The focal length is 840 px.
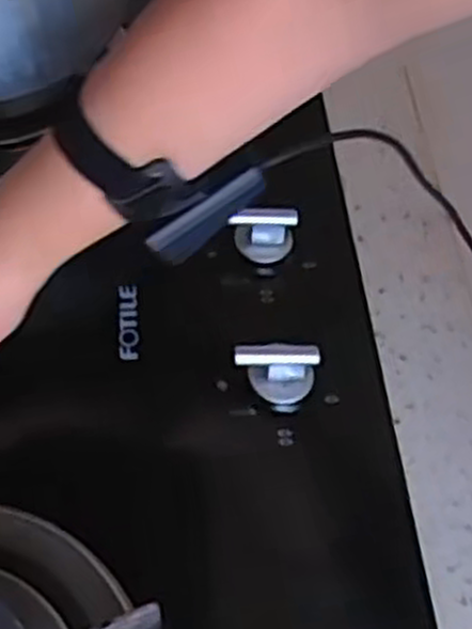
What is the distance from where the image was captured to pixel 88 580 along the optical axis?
0.424 m

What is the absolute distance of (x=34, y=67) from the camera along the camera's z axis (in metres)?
0.470

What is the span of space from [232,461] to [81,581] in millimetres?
314

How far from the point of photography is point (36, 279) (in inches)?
16.04

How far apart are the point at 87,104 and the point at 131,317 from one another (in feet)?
0.573

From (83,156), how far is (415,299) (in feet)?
0.828

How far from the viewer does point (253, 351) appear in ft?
1.485

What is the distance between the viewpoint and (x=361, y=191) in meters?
0.569

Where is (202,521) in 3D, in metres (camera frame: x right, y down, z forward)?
(-0.032, 0.170, 0.722)

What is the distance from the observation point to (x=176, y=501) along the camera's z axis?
28.28 inches

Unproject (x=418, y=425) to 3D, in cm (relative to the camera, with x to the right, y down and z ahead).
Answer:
(9.8, 5.9, 49.2)

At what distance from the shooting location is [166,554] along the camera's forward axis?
2.345ft

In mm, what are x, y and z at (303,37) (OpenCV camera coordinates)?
(25, -107, 318)

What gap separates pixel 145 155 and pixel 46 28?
0.148m

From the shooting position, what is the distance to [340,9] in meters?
0.308

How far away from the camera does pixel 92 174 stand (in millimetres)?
365
